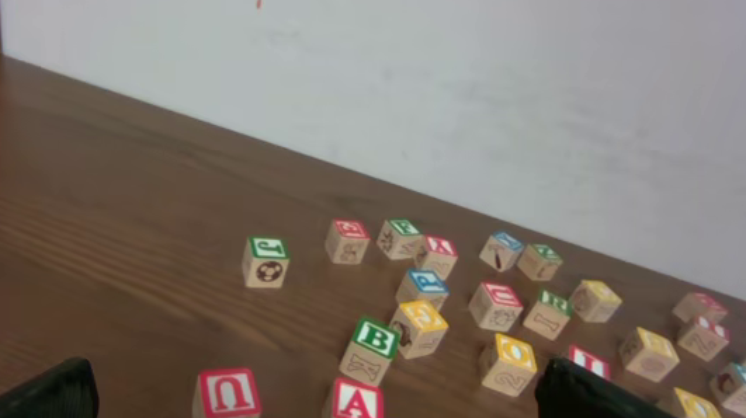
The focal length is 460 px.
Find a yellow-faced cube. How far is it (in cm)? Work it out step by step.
Position in the image: (649, 355)
Edge pixels: (640, 374), (657, 336)
Span in pixels = √((657 - 640)² + (374 - 336)²) = 42 px
Actual span ≈ 3.8 cm
Distance from the camera = focal length · actual span / span in pixels = 460 · 3.8 / 42 = 41.6 cm
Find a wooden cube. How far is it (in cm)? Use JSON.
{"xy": [228, 399], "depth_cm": 24.6}
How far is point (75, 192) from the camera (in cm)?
41.5
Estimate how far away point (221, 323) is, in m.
0.330
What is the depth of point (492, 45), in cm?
52.7
